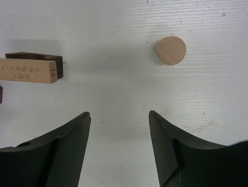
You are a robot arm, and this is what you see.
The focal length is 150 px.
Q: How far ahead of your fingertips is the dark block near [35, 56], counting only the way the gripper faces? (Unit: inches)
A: 3.4 inches
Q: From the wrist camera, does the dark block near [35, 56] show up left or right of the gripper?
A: Left
